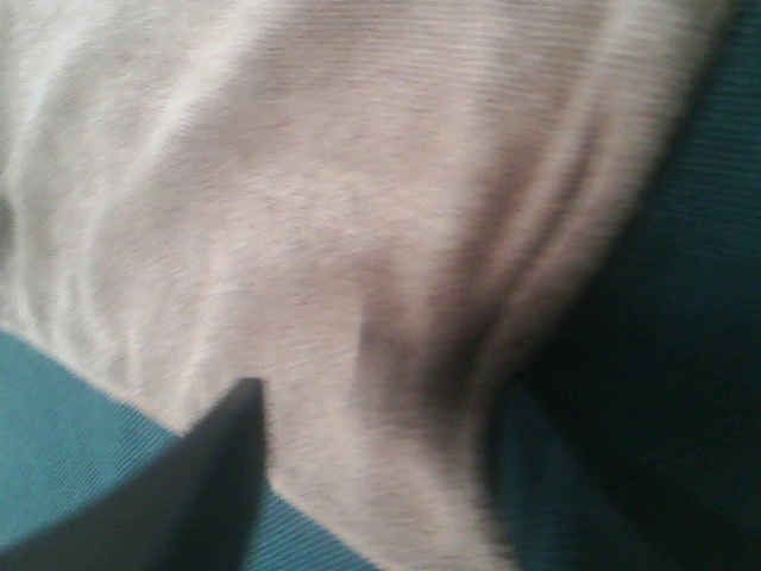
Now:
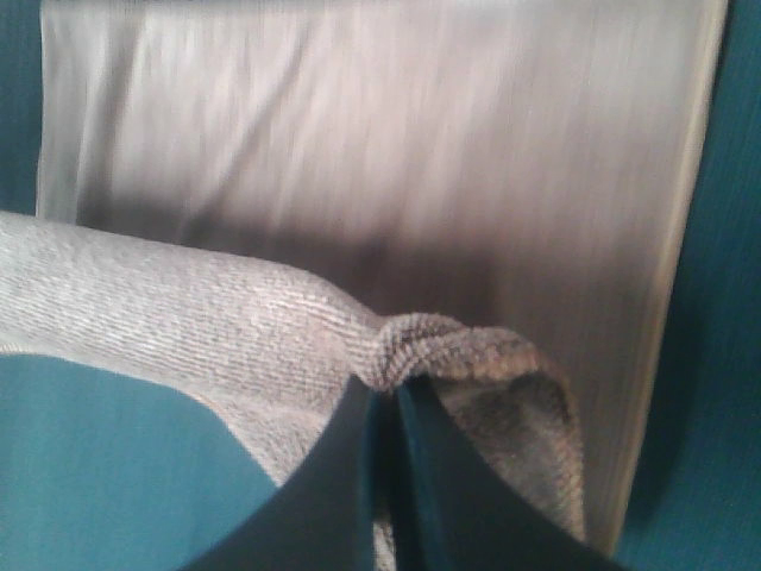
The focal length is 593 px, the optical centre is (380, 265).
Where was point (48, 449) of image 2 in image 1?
out of view
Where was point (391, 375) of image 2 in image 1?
moved
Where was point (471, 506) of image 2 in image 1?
on the gripper
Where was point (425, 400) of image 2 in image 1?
on the gripper
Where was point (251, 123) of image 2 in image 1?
out of view
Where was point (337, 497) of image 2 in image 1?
on the gripper
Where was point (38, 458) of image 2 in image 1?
out of view
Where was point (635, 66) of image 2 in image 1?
out of view
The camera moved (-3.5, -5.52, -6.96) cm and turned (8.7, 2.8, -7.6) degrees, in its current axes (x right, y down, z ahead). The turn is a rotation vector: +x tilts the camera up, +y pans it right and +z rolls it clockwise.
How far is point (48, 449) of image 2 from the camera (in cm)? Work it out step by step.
Same point in image 1: out of view, so can't triangulate
Estimated depth ~ 32.9 cm
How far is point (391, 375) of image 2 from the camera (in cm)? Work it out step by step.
Same point in image 1: it moved, so can't triangulate
Estimated depth ~ 11.0 cm
